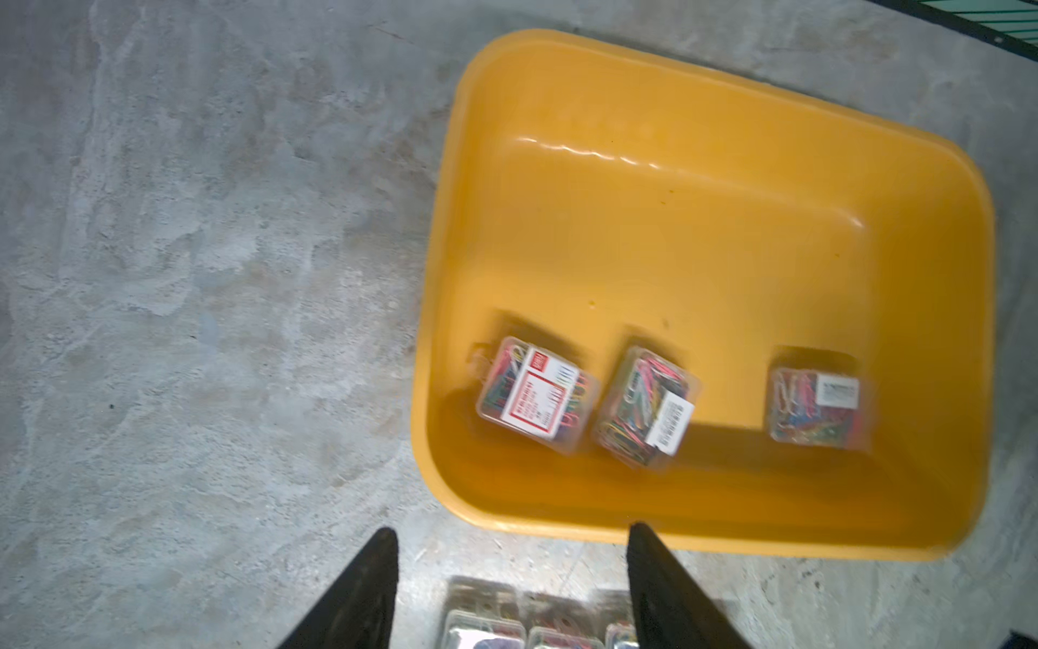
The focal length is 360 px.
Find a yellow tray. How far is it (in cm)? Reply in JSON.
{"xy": [665, 201], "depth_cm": 27.6}
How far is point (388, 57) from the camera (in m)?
0.253
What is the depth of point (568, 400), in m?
0.234
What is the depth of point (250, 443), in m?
0.228
